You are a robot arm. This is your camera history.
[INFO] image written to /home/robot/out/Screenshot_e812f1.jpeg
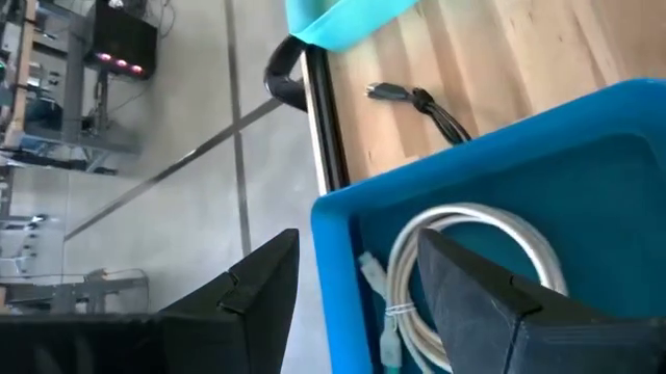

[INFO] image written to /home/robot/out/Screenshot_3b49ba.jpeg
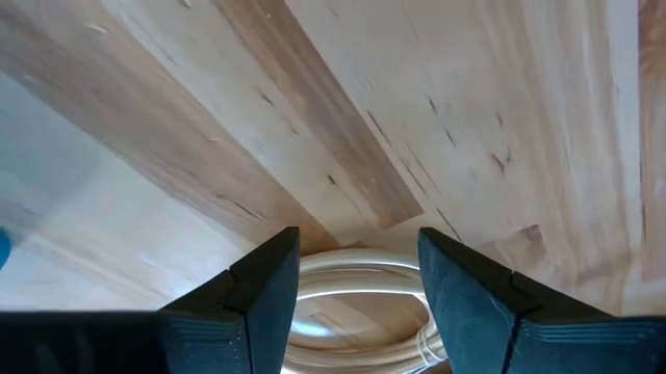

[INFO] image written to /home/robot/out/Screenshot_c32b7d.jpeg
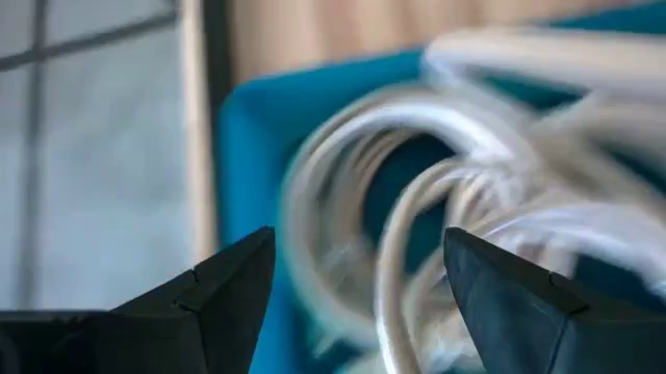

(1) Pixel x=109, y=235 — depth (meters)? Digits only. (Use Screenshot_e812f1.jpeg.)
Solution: 3.09
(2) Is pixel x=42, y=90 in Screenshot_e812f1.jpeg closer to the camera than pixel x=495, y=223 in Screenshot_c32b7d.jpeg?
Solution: nope
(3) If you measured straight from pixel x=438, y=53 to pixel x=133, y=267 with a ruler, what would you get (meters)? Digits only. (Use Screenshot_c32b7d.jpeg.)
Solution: 1.29
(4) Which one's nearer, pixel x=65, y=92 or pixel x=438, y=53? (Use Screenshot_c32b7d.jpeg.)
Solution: pixel x=438, y=53
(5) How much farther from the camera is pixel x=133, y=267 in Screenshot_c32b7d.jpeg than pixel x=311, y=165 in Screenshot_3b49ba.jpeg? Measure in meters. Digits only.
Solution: 1.02
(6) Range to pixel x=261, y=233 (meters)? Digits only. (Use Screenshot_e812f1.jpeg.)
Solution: 1.75
